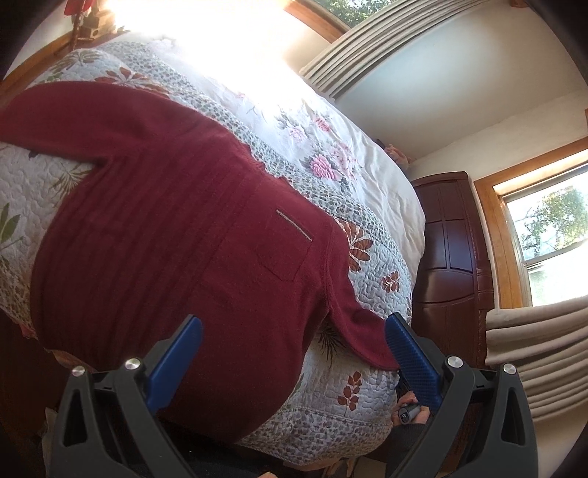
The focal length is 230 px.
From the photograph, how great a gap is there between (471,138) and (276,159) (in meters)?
1.941

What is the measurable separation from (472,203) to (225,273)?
1.504 m

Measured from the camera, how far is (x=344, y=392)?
0.448 m

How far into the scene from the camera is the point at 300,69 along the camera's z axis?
133.5 centimetres

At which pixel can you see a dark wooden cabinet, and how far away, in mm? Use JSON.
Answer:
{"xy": [452, 265], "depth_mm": 987}

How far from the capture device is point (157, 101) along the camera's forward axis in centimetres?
27.8

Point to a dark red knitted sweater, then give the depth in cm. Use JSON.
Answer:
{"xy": [176, 228], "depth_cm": 26.1}

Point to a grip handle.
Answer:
(408, 412)

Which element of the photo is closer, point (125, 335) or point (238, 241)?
point (125, 335)

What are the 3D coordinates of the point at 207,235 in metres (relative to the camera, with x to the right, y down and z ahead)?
(-0.116, -0.021, 0.283)

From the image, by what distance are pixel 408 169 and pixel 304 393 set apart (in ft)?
6.753

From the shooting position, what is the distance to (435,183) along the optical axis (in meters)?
1.359

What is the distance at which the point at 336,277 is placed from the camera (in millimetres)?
450

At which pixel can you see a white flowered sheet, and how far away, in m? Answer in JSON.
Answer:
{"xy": [331, 147], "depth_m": 0.921}

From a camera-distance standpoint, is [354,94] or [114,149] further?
[354,94]

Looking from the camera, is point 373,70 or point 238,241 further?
point 373,70

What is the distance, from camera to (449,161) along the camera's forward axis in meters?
1.475

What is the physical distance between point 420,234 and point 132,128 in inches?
48.11

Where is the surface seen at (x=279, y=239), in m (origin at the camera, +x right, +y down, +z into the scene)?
(-0.025, -0.018, 0.358)

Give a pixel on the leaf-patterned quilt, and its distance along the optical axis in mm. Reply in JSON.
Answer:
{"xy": [371, 257], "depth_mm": 574}

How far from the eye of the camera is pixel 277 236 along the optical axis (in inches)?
14.08

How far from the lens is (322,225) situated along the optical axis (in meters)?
0.435
